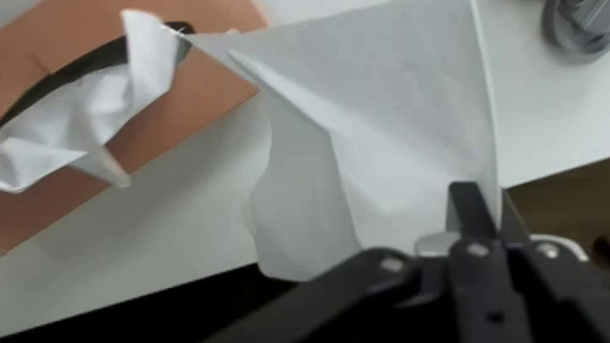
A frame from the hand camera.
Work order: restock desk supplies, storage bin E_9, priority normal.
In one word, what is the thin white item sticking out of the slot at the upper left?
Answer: tissue
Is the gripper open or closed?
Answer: The gripper is closed on something.
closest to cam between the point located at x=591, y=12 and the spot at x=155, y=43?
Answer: the spot at x=155, y=43
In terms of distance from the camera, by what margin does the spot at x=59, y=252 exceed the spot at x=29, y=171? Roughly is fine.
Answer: 228 millimeters
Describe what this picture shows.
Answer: A black gripper holds a thin white tissue above a white surface, with an orange-brown tissue box at the upper left.
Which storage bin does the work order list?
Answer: Bin E_9
